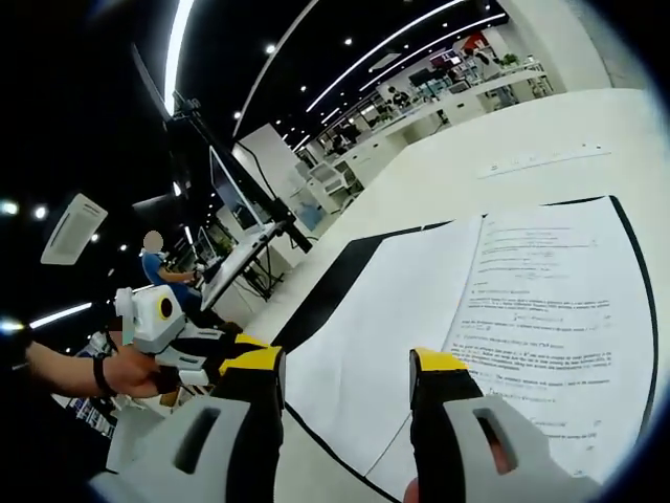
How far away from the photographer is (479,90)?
1.386 metres

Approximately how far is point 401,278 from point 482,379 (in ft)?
0.551

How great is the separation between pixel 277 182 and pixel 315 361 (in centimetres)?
440.3

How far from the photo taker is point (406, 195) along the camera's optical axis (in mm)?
480

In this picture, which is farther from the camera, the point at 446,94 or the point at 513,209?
the point at 446,94

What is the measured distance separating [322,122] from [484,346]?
5919mm

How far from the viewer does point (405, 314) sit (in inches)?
8.55

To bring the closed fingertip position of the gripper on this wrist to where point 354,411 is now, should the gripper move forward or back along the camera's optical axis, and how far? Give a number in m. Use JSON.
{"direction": "forward", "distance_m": 0.034}

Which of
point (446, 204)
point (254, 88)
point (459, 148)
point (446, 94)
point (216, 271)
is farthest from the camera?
point (254, 88)

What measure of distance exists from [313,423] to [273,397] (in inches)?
6.23

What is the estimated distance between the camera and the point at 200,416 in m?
0.042

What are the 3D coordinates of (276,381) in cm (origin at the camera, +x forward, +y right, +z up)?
(7.1, -2.5, -4.7)

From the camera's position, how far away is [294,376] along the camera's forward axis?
9.73 inches

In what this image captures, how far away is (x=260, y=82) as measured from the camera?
248.1 centimetres

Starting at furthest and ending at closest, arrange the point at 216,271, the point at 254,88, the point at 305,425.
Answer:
the point at 254,88 → the point at 216,271 → the point at 305,425

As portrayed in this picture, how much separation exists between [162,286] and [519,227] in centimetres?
41.1

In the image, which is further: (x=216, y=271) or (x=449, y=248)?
(x=216, y=271)

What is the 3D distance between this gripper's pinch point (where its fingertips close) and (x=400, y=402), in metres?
0.068

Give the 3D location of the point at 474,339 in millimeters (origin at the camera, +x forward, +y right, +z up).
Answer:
(143, 103, -64)

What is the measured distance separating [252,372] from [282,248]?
1.954 metres

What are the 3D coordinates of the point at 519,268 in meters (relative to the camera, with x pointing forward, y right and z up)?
(0.153, 0.159, -0.011)

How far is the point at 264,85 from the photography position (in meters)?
2.968

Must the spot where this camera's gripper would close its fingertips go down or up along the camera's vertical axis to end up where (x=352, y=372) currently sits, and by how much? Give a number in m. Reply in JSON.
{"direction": "down", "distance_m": 0.053}

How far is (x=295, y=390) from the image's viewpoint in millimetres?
226

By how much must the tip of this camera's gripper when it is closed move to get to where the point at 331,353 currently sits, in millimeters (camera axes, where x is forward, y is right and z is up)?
(118, -18, -52)

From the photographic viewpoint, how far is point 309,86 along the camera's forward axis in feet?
12.702
